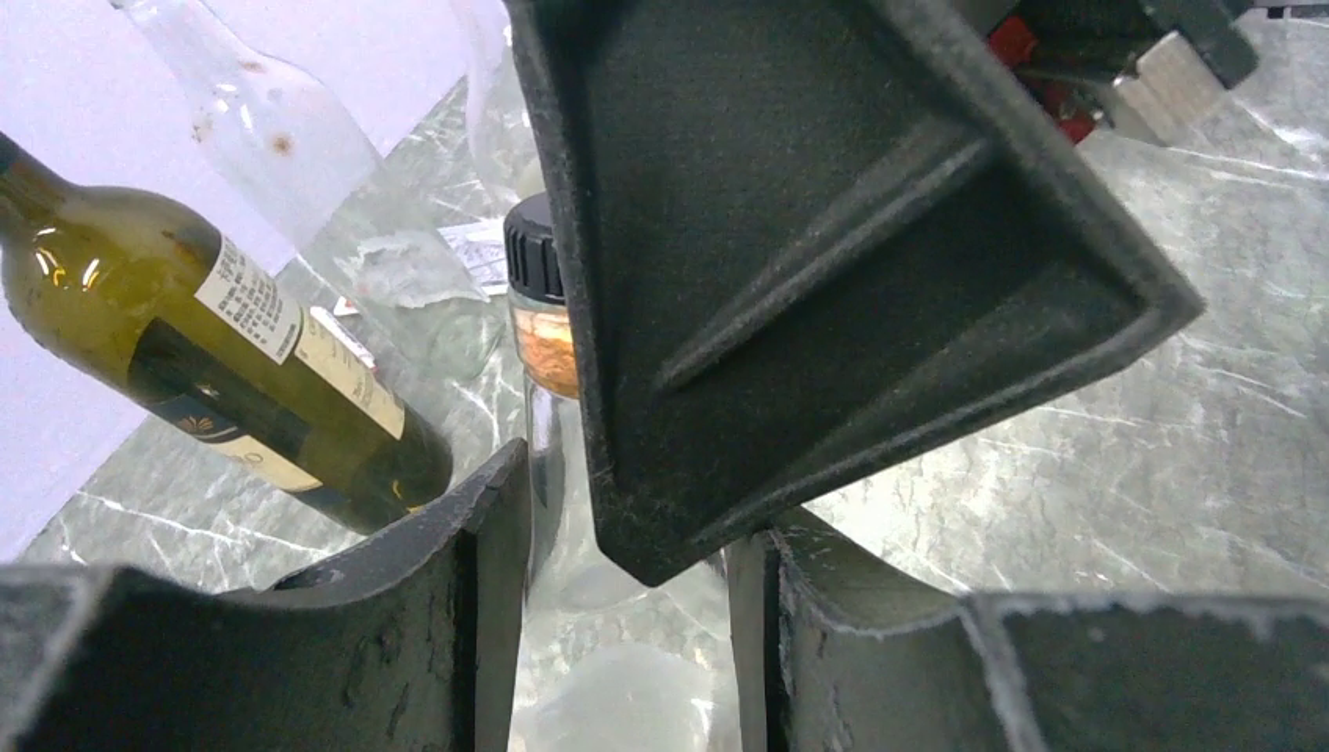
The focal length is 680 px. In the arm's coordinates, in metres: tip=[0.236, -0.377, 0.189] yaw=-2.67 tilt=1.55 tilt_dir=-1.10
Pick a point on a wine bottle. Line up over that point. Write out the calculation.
Wine bottle: at (140, 296)
Spot straight below the gripper: (777, 672)
Error right in the image ≈ -0.190 m
Error up in the image ≈ 0.095 m
Image right, in the arm's axes = (cos(yaw), sin(yaw)) = (cos(-2.67), sin(-2.67)) = (-0.891, -0.454)
Image up, in the arm's axes = (-sin(yaw), cos(yaw)) = (0.454, -0.891)
Move = error right × image right + error up × image up = -0.190 × (-0.891, -0.454) + 0.095 × (0.454, -0.891) = (0.212, 0.002) m
Target = tip + move = (0.236, -0.377) + (0.212, 0.002) = (0.448, -0.375) m
Length of the move = √(0.212² + 0.002²) = 0.212 m
Lined up already (within 0.02 m)? 0.212 ≥ 0.02, so no
